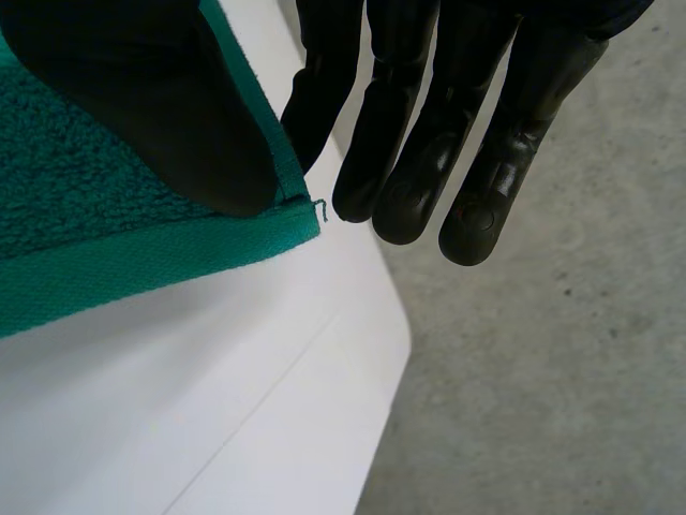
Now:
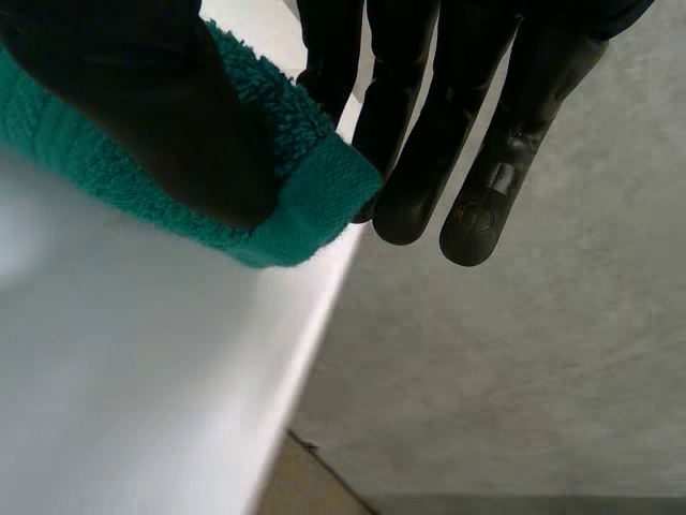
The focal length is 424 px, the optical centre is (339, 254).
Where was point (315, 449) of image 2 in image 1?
out of view
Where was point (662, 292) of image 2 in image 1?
out of view
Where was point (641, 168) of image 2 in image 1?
[651, 441]
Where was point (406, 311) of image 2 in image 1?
[368, 487]
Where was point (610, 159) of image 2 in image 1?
[621, 420]
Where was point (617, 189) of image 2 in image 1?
[622, 451]
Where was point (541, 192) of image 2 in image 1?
[543, 425]
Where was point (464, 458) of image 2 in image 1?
out of view
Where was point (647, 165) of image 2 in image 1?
[658, 441]
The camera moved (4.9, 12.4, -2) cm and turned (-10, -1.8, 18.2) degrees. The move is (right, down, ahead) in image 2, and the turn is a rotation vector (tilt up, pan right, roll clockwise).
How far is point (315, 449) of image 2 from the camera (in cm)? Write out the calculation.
Same point in image 1: out of view, so can't triangulate
Estimated depth ≈ 109.9 cm
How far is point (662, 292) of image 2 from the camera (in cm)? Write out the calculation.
Same point in image 1: out of view, so can't triangulate
Estimated depth ≈ 65.4 cm
